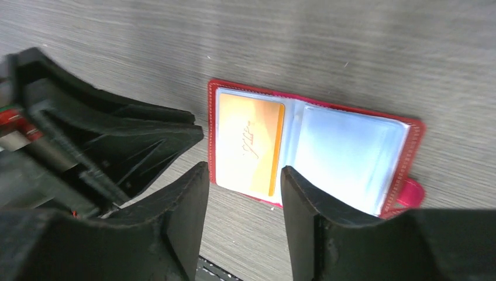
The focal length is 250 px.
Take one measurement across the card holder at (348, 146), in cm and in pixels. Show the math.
Physical size ≈ 15.8 cm
Opposite edges: (209, 134), (406, 175)
Size in the image = √((406 − 209)² + (175 − 134)²) = 201 px
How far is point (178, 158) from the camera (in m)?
0.273
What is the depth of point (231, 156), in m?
0.222
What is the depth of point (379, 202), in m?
0.177
